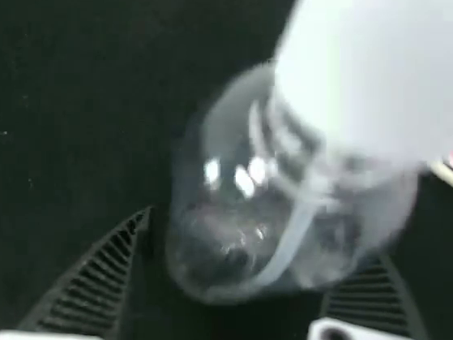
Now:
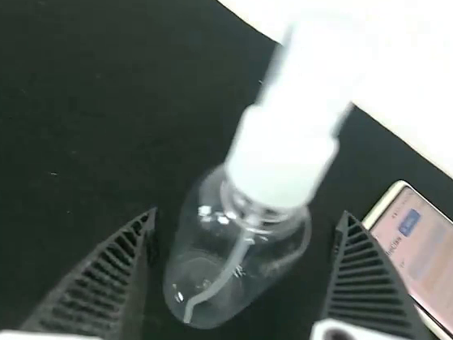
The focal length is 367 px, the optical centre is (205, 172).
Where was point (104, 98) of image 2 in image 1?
[59, 17]
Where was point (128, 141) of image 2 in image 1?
[99, 71]
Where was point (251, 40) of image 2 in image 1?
out of view
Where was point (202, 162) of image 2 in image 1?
[203, 80]
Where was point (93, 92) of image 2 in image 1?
[43, 13]
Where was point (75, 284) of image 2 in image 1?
on the gripper
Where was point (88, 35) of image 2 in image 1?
out of view
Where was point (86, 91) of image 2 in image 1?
[33, 13]
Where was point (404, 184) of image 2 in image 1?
out of view
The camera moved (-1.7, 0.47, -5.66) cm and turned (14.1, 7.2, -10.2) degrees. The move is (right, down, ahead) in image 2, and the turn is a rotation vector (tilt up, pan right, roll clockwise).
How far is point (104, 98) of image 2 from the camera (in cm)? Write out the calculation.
Match in image 1: (59, 17)
Lens distortion: small
Corrected for the turn = (59, 17) rotated by (-14.1, -7.2, 10.2) degrees = (39, 83)
Disparity in x = 39 − 104 = -65 px
Pixels from centre = 39 − 205 = -166 px
Depth = (focal length × move right − pixels from centre × move ahead) / disparity = (367 × (-1.7) − (-166) × (-5.66)) / (-65) = (-623.9 − 939.56) / (-65) = -1563.46 / (-65) = 24.1 cm
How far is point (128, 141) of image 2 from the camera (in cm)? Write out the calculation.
Match in image 1: (99, 71)
Lens distortion: small
Corrected for the turn = (99, 71) rotated by (-14.1, -7.2, 10.2) degrees = (65, 140)
Disparity in x = 65 − 128 = -63 px
Pixels from centre = 65 − 205 = -140 px
Depth = (focal length × move right − pixels from centre × move ahead) / disparity = (367 × (-1.7) − (-140) × (-5.66)) / (-63) = (-623.9 − 792.4) / (-63) = -1416.3 / (-63) = 22.5 cm
